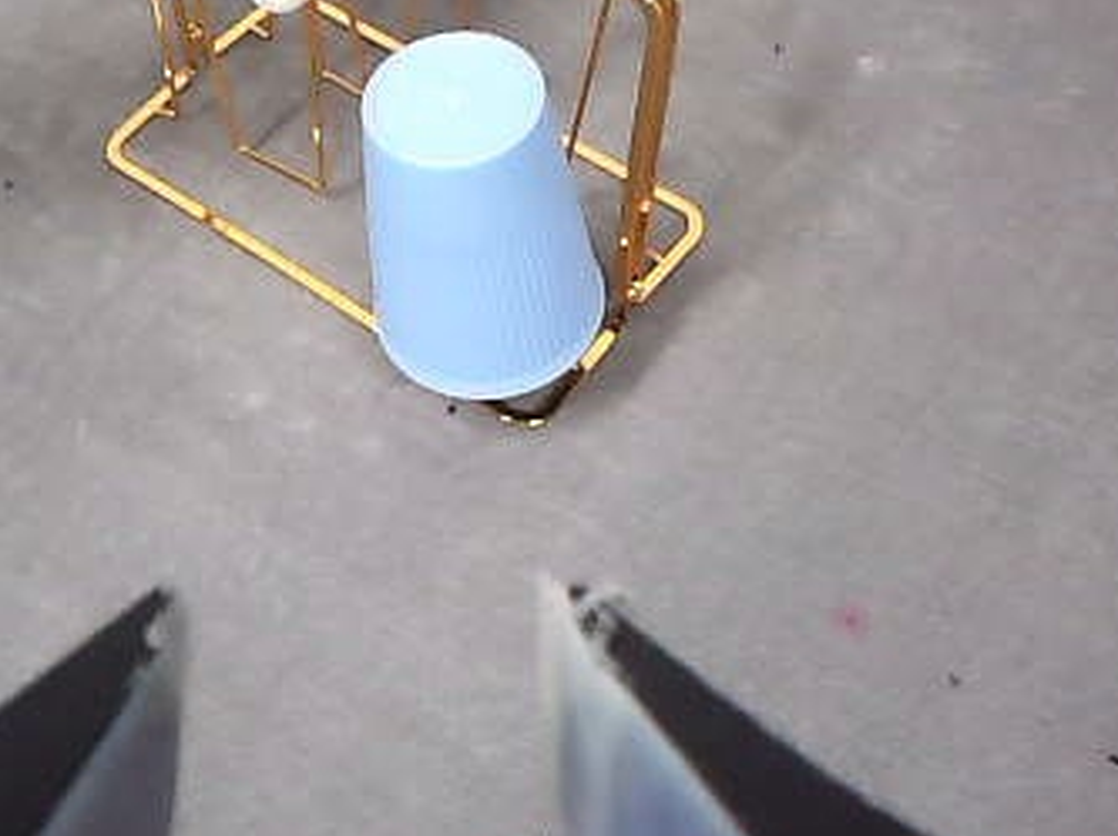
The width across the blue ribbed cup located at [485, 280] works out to 6.8 centimetres.
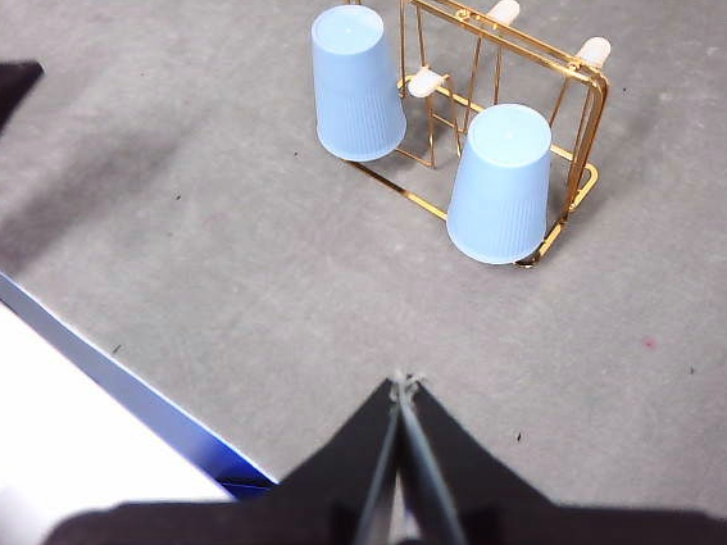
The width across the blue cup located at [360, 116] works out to 6.6 centimetres.
